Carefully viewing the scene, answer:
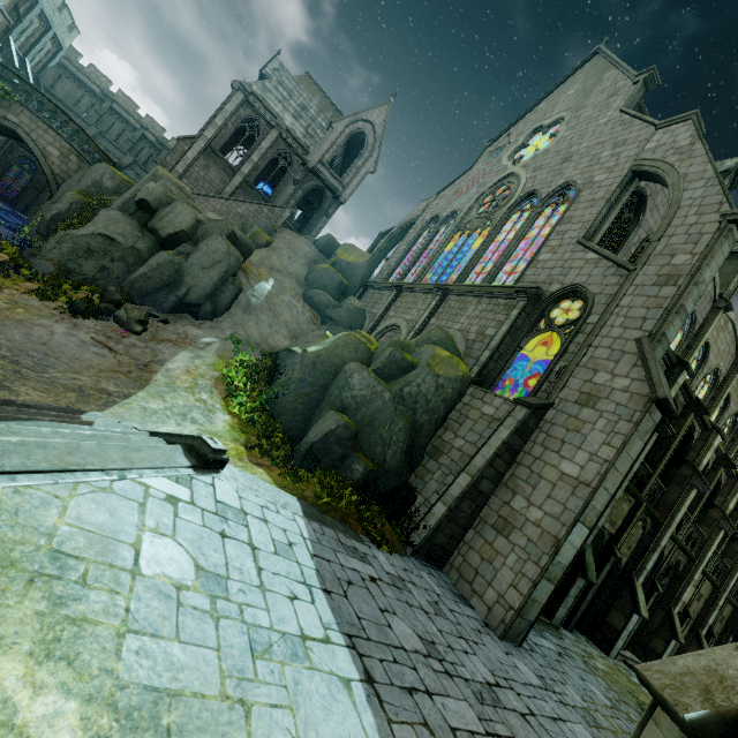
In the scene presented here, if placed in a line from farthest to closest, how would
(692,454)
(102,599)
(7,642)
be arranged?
(692,454)
(102,599)
(7,642)

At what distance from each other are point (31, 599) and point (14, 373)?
25.2ft

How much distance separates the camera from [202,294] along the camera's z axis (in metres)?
16.1

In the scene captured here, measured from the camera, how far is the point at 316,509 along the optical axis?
30.4 ft

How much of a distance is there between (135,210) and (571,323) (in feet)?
67.7

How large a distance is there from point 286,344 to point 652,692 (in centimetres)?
1757

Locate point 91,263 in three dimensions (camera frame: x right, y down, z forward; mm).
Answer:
(-12354, -4700, 16438)

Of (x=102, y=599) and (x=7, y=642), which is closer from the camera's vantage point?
(x=7, y=642)

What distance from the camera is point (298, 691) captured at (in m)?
3.81

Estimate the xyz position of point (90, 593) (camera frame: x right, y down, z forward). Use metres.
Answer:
(-2.50, 2.01, 3.31)

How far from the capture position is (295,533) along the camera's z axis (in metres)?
7.15

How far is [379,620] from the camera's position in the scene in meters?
6.22

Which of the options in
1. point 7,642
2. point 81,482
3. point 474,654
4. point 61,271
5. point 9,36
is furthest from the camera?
point 9,36

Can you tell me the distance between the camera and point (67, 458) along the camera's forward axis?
4.66 meters

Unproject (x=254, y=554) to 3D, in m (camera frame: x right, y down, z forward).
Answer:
(-1.74, 2.80, 5.58)

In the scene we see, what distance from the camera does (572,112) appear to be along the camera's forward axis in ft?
73.3

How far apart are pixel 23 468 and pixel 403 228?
31450 millimetres

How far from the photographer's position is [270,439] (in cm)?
1252

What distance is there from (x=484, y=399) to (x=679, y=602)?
18771mm

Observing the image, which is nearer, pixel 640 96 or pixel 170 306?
pixel 170 306

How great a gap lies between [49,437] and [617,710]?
15227 millimetres

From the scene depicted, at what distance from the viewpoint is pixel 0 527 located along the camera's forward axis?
332cm

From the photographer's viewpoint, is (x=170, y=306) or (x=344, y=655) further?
(x=170, y=306)
